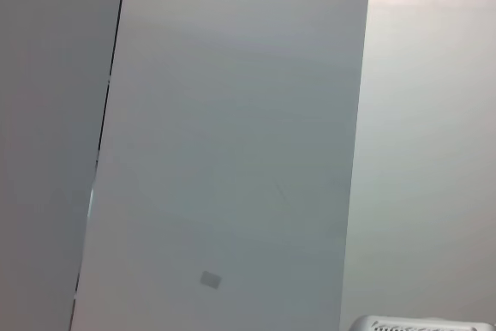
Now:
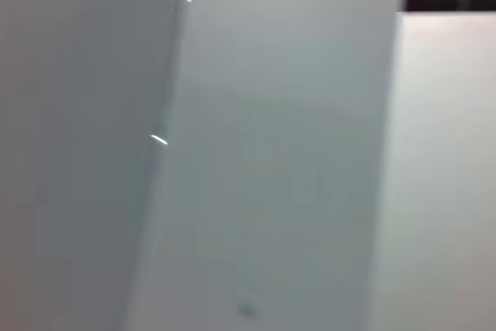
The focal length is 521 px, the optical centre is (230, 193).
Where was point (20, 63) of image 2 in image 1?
out of view
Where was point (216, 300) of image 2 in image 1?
[157, 259]
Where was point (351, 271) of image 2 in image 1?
[305, 228]
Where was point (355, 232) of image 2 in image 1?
[311, 186]
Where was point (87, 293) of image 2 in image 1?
[1, 245]
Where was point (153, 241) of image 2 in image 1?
[86, 193]
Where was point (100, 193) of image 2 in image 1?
[17, 127]
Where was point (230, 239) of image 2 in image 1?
[174, 192]
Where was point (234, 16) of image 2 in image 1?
out of view
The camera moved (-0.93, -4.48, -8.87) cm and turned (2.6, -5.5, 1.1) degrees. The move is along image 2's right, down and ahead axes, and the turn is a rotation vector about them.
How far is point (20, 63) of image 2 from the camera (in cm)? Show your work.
Match in image 1: out of view, so can't triangulate
Depth: about 56.0 cm
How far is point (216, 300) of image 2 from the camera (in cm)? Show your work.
Match in image 1: (157, 259)
Lens distortion: small
Corrected for the turn = (157, 259) rotated by (-2.6, 5.5, -1.1) degrees = (209, 283)
Disparity in y = 283 - 300 = -17 px
Pixels from centre = 283 - 193 = 90 px
Depth = (focal length * move down - pixels from centre * move ahead) / disparity = (521 * (-4.48) - 90 * (-8.87)) / (-17) = (-2334.08 - (-798.3)) / (-17) = -1535.78 / (-17) = 90.3 cm
